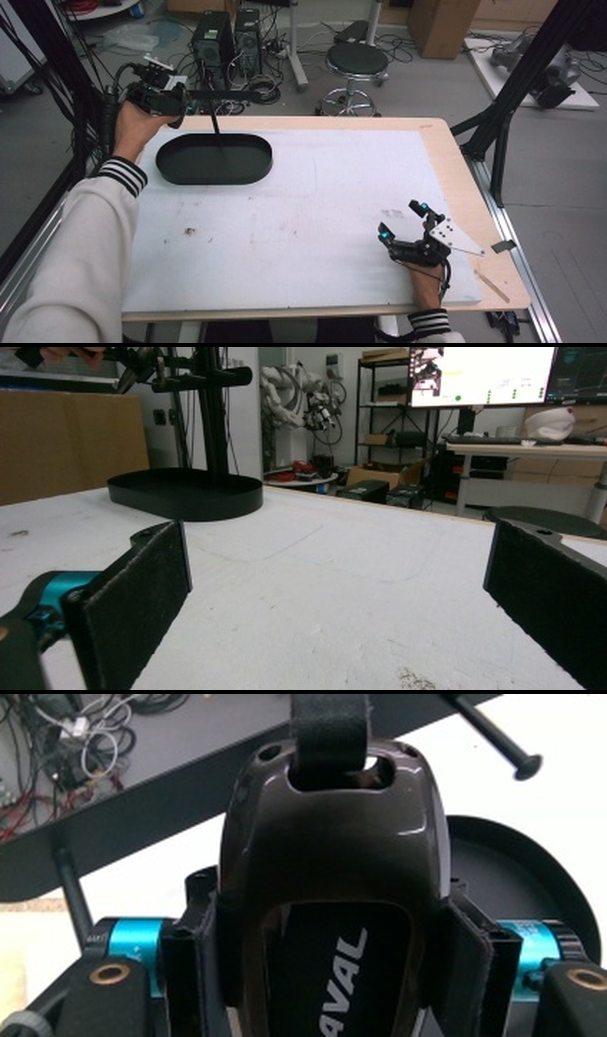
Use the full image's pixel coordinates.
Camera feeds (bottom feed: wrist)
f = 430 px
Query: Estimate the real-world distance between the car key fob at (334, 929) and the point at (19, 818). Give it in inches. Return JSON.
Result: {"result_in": 50.6}
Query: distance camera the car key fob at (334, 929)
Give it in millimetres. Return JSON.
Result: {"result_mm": 80}
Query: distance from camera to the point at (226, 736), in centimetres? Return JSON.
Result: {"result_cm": 125.3}
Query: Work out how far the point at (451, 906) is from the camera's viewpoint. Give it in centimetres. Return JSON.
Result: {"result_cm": 8.1}
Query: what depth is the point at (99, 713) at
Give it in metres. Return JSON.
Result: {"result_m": 1.269}
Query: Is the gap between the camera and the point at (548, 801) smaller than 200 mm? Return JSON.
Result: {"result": false}
